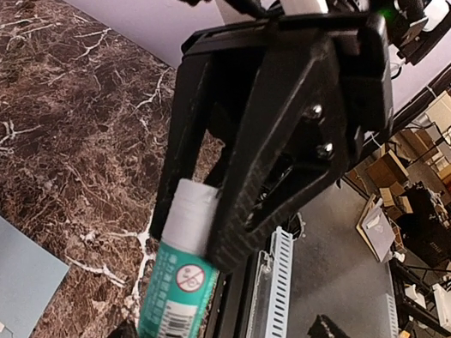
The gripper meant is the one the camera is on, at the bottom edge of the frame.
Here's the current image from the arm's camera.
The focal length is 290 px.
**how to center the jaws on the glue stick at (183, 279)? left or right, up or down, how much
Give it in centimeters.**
Left 1.4 cm, then up 1.8 cm.

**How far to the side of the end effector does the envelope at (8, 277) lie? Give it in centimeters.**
Left 20.6 cm.

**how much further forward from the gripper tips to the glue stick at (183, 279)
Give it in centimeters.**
1.0 cm.

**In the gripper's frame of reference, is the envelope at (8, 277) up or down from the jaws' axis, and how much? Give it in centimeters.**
Down 9.1 cm.

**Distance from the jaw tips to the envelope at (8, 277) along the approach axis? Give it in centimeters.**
10.0 cm.

